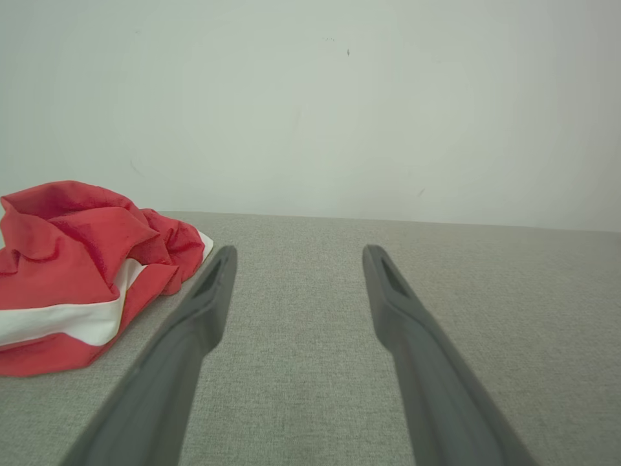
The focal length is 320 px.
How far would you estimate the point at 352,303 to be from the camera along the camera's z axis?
0.960ft

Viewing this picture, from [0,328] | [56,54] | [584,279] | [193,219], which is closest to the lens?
[0,328]

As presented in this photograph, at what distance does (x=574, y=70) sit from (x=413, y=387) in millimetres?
770

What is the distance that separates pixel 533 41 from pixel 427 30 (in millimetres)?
197

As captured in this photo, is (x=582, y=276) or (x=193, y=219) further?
(x=193, y=219)

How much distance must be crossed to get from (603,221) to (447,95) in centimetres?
48.9

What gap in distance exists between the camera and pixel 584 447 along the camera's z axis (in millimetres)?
194

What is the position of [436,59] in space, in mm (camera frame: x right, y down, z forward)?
(224, -308, 565)

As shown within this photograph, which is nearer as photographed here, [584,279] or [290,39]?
[584,279]

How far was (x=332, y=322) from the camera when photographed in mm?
270

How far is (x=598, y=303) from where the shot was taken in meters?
0.322

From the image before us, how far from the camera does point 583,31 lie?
0.558 meters

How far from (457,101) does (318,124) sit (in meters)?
0.260

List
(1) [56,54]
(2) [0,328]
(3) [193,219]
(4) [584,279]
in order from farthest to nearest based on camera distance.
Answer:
(1) [56,54] > (3) [193,219] > (4) [584,279] > (2) [0,328]

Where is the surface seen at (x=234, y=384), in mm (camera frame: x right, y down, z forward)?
(-54, 108, 215)

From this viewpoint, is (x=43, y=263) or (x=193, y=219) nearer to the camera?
(x=43, y=263)

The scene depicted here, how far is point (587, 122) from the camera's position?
62.1cm

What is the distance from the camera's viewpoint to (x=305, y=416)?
0.200 meters

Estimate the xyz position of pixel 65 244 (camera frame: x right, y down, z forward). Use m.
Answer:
(-0.181, 0.009, 0.218)

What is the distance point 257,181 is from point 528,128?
21.33 inches

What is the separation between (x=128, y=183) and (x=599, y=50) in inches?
36.64

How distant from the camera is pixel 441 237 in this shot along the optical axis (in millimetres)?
445

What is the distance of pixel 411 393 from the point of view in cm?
7.0
